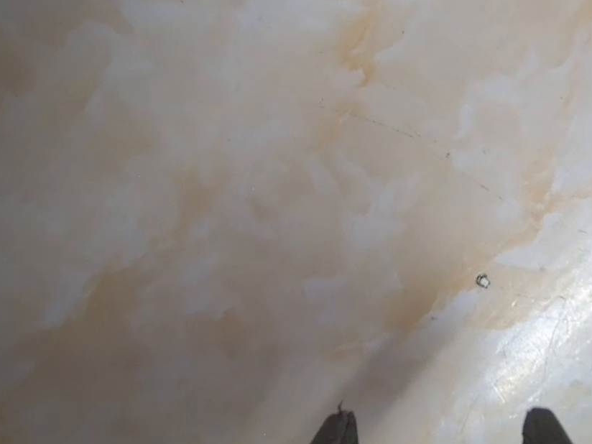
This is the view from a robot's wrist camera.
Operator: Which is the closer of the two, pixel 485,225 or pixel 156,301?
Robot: pixel 485,225
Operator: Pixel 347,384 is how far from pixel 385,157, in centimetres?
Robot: 5.7 centimeters
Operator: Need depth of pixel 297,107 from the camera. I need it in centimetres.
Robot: 12.3 centimeters
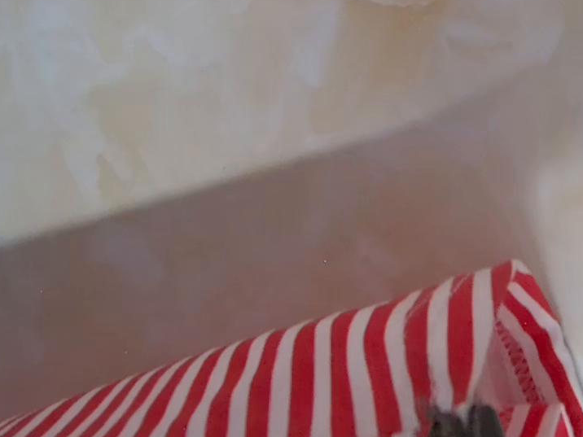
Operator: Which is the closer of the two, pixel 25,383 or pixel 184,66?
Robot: pixel 184,66
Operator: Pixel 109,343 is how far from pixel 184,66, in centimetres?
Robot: 8.7 centimeters
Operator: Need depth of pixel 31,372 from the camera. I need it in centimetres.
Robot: 22.3 centimeters
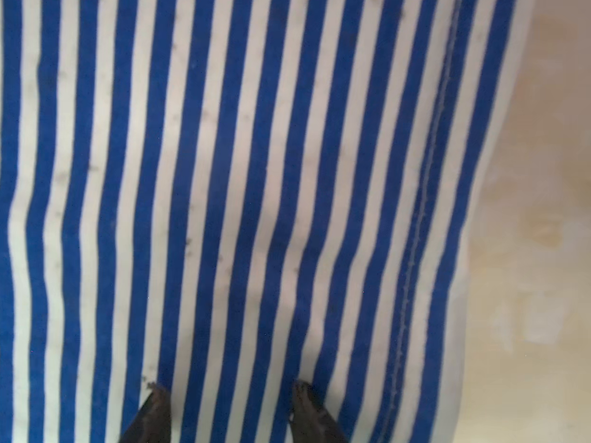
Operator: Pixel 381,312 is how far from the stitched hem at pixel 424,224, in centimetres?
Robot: 2.7 centimeters
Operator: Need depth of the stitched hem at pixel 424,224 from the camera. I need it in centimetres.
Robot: 10.0 centimeters
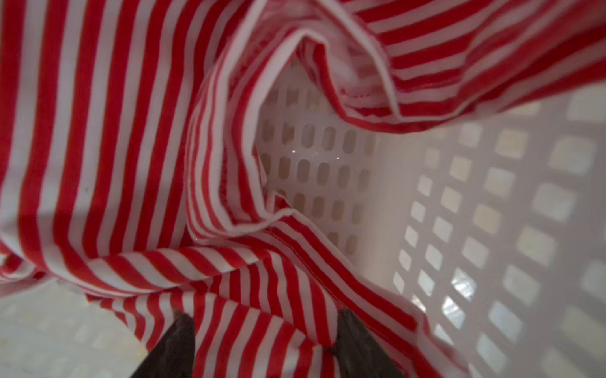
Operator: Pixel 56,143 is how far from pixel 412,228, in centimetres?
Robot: 15.5 centimeters
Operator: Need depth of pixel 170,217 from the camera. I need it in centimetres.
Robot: 12.2 centimeters
